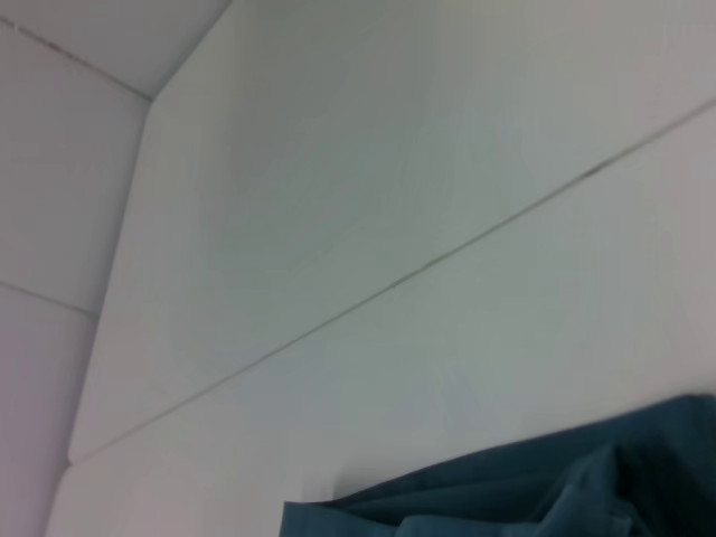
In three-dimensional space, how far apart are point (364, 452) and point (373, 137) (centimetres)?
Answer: 24.6 centimetres
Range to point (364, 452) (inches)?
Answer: 15.7 inches
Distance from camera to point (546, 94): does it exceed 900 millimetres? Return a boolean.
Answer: false
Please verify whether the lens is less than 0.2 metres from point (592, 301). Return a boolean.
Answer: false
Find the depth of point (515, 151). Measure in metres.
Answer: 0.387 metres
